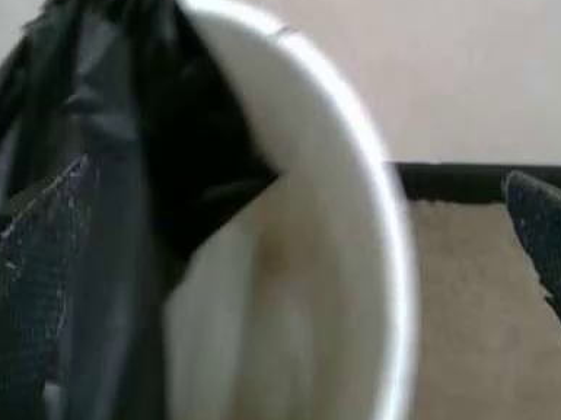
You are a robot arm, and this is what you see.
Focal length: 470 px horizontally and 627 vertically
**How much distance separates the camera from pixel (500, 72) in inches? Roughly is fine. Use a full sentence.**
The z-distance from the camera to pixel (500, 72) is 19 in.

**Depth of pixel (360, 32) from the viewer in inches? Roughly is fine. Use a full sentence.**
From the lens, pixel (360, 32) is about 19 in away.

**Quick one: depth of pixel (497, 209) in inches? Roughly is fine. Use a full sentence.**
The depth at pixel (497, 209) is 24 in.

